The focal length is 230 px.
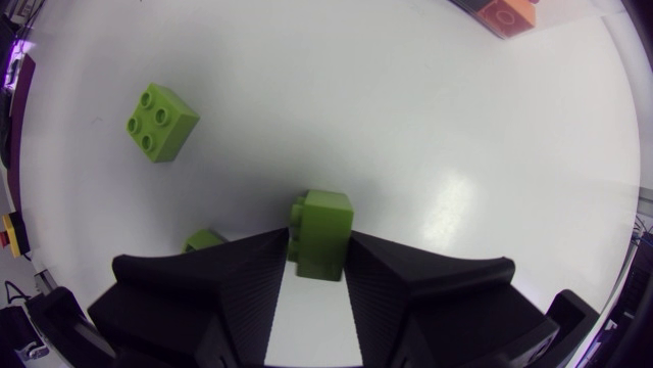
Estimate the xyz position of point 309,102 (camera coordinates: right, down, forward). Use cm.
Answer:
(-0.4, -3.4, 11.1)

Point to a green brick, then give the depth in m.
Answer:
(327, 221), 0.090 m

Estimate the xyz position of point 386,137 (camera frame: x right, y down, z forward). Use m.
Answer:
(0.034, -0.017, 0.111)

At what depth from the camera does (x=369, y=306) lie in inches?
2.59

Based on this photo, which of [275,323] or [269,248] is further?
[275,323]

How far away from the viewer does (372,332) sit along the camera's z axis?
2.43 inches

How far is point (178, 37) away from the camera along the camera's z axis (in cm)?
11.0

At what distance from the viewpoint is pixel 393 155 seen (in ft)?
0.367

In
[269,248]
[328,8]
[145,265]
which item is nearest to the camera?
[145,265]

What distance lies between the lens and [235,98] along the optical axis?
0.369 feet

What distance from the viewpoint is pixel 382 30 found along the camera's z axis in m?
0.106

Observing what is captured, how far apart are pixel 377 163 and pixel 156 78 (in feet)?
0.469

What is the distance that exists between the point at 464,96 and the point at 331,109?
0.254ft

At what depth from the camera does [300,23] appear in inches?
4.23

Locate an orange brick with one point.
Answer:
[507, 12]

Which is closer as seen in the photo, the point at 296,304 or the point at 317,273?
the point at 317,273

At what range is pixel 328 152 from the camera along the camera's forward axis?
113 mm

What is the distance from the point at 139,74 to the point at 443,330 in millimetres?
193
